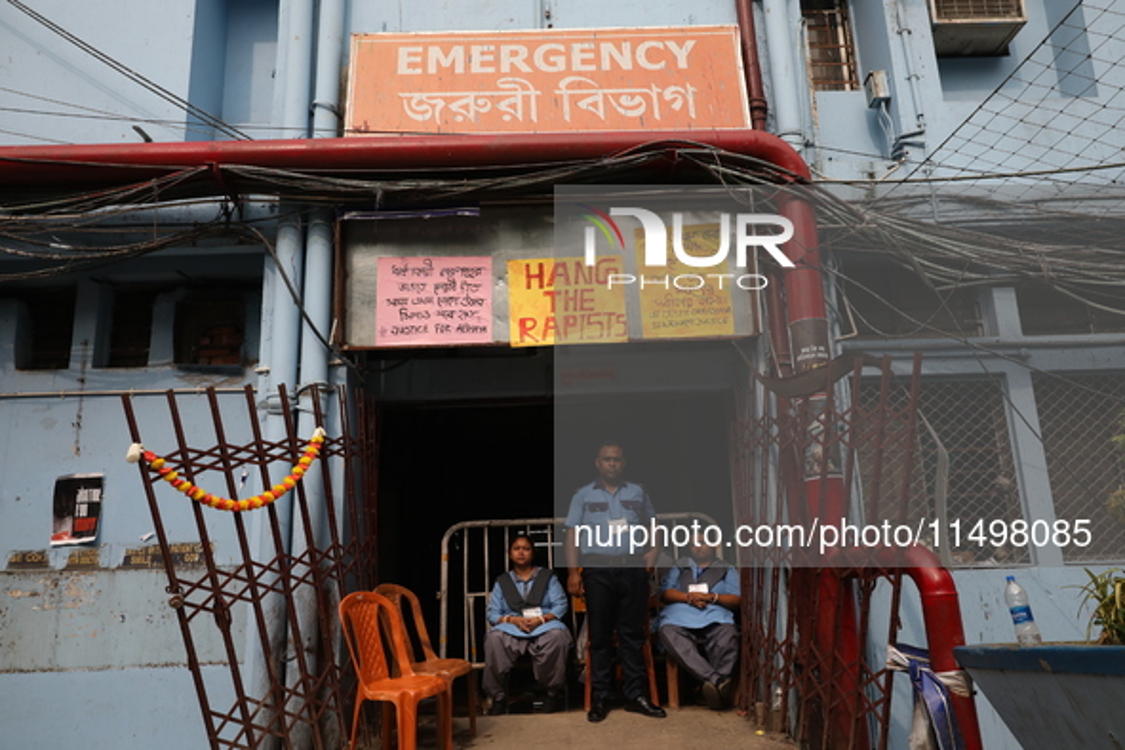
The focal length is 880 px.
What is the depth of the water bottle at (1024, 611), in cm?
361.1
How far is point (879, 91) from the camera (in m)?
6.781
